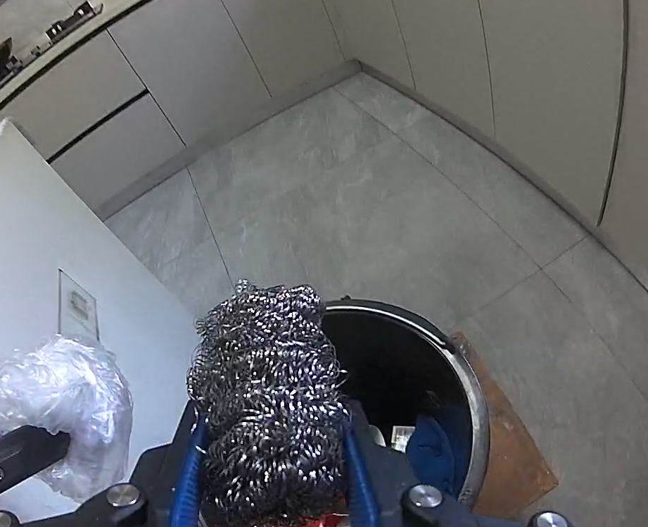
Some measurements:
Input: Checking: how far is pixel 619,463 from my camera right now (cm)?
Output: 72.1 centimeters
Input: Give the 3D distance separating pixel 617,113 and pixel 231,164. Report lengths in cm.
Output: 147.7 centimeters
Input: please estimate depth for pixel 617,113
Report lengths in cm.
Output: 72.5 centimeters
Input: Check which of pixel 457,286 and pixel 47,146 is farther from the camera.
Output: pixel 47,146
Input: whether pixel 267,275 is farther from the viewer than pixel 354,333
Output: yes
